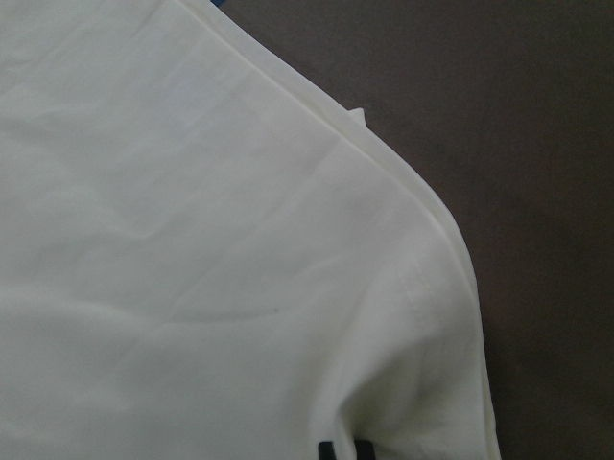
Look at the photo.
how far away is pixel (x=494, y=68) from pixel (x=326, y=68)
(in cm) Number only.
8.0
So how far away from us is pixel (x=494, y=68) in this picture (cm)? Number only.
20.1
Estimate the true distance between pixel (x=576, y=144) and pixel (x=465, y=291). (in cm) Number only.
7.8
